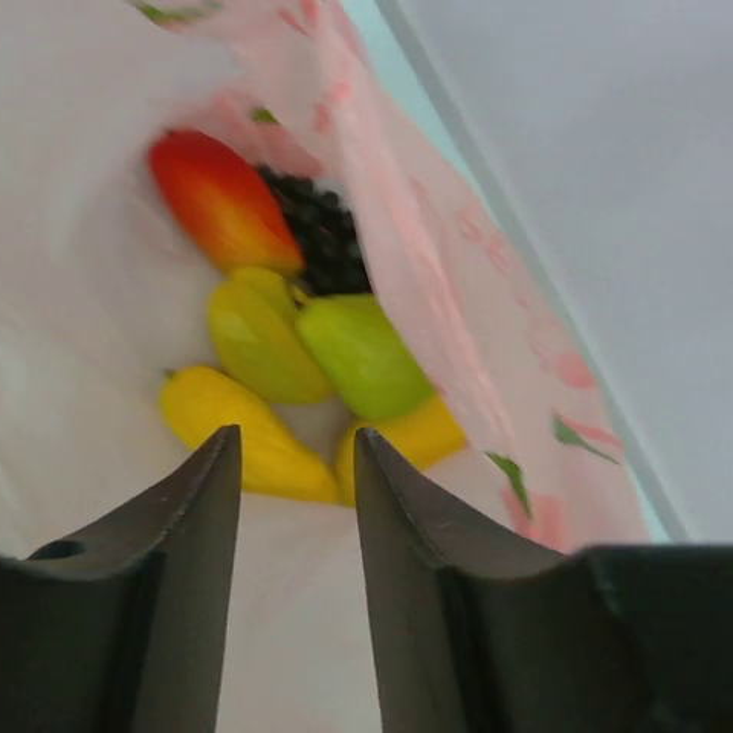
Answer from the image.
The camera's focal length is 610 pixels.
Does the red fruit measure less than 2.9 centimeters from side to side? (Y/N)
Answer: N
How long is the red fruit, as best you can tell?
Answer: 11 centimeters
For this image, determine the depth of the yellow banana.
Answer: 34 centimeters
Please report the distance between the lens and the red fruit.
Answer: 37 centimeters
